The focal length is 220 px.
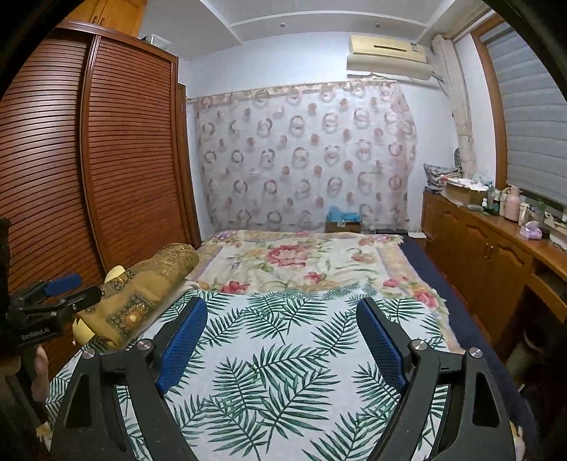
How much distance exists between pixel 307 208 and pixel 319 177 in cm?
34.3

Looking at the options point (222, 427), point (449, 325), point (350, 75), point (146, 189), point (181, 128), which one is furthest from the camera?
point (350, 75)

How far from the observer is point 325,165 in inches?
80.04

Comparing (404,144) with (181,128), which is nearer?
(181,128)

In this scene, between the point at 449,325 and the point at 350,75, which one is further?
the point at 350,75

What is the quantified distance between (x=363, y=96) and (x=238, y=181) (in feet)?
5.14

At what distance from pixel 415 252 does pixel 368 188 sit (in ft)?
3.38

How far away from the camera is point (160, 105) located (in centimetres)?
97.9

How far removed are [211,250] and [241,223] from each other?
1.01 m

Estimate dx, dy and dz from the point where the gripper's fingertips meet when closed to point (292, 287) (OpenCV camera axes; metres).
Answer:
(0.056, 0.174, 0.880)

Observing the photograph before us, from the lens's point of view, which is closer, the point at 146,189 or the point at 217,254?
the point at 146,189

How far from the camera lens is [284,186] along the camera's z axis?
2165 millimetres

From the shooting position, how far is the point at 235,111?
1.94m

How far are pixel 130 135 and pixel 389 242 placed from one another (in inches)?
65.66

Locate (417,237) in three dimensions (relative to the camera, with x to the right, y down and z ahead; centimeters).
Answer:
(139.7, -5.0, 194.2)

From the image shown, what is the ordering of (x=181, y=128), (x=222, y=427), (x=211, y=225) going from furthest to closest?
(x=211, y=225) > (x=181, y=128) > (x=222, y=427)

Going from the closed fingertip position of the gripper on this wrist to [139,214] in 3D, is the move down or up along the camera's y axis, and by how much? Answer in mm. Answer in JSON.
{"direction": "up", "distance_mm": 179}

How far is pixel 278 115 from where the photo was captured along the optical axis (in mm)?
1911

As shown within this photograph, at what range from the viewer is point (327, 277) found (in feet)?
3.51

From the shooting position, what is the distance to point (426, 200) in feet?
6.20

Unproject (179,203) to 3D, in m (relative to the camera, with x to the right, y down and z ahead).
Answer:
(-0.650, -0.249, 1.301)

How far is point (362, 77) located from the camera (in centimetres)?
162.8

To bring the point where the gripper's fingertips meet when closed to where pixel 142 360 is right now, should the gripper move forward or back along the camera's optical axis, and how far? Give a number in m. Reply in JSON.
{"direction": "back", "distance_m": 0.055}

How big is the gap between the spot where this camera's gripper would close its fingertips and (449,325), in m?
0.86

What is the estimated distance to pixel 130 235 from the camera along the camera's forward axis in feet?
2.92

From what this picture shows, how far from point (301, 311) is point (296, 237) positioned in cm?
118.4

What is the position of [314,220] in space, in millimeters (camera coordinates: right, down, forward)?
(343, -224, 2233)
